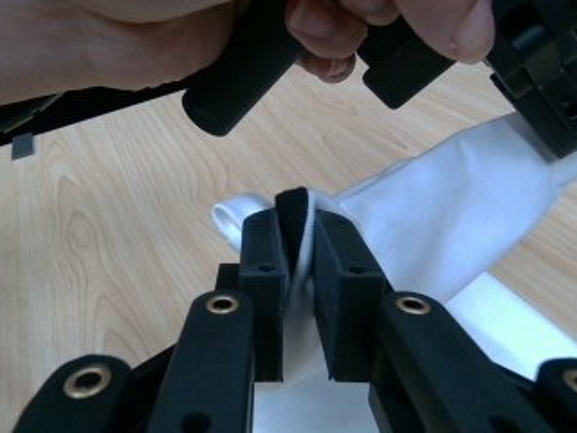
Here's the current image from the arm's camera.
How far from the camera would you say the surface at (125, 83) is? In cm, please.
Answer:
10.9 cm.
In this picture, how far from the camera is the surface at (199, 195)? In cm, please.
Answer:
32.2 cm.
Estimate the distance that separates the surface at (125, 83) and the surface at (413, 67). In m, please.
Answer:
0.091 m.
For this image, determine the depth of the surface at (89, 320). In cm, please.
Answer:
23.9 cm.
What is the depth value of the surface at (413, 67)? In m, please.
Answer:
0.132 m.
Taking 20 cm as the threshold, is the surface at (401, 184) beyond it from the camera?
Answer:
No.
